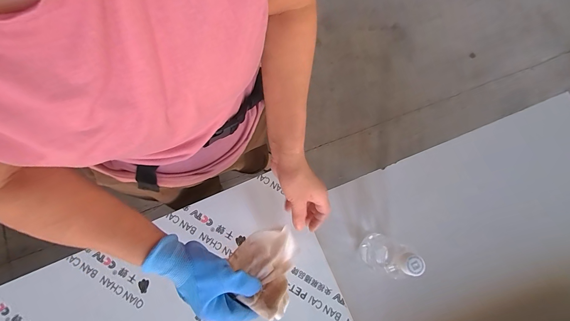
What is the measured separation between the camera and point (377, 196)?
60.1cm

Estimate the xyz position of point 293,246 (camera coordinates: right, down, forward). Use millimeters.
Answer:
(15, 147, 473)

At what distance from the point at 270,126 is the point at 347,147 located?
1.25m

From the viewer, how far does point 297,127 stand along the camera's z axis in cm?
37.1

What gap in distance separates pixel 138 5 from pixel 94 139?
4.64 inches

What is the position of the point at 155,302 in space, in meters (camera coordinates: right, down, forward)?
(-0.247, 0.270, 0.525)

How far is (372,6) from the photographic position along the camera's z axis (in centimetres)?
182.7

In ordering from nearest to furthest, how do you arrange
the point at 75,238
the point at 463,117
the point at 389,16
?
the point at 75,238 → the point at 463,117 → the point at 389,16

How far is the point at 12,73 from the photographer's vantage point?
0.17m

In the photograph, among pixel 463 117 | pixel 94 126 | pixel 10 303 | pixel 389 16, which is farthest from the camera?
pixel 389 16

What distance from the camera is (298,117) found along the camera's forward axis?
373mm

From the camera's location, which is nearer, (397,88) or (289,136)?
(289,136)

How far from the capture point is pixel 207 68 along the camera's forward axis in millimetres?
240

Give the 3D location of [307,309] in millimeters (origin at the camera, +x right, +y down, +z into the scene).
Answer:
(43, 285, 529)

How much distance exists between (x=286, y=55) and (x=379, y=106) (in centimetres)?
134.8

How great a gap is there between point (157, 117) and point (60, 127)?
70 millimetres

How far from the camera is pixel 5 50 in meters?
0.17

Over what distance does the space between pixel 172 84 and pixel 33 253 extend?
1444mm

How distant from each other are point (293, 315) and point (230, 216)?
224 mm

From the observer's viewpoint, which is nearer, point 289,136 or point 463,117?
point 289,136

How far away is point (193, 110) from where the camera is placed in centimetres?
27.4

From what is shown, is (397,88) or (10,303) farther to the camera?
(397,88)

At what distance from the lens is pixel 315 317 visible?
1.721 feet
